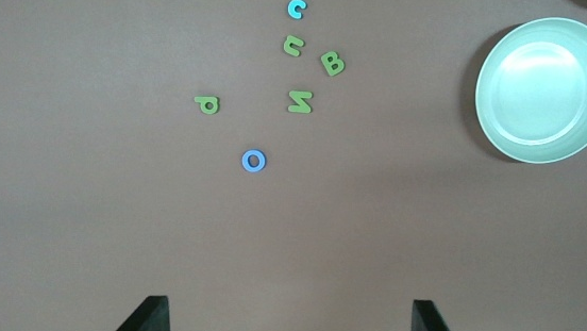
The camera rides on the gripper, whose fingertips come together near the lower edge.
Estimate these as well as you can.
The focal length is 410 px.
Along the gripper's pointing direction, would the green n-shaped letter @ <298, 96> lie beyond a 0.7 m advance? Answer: nope
